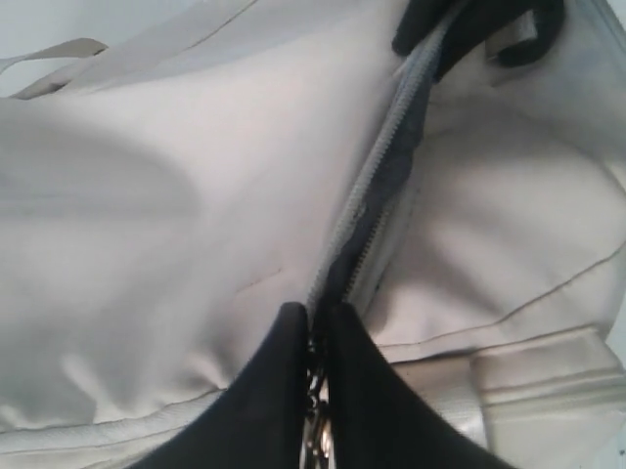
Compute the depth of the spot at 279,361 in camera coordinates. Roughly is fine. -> 88 mm
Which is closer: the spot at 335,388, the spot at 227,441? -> The spot at 227,441
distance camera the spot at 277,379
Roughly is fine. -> 82 mm
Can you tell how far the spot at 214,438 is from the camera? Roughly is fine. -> 65 mm
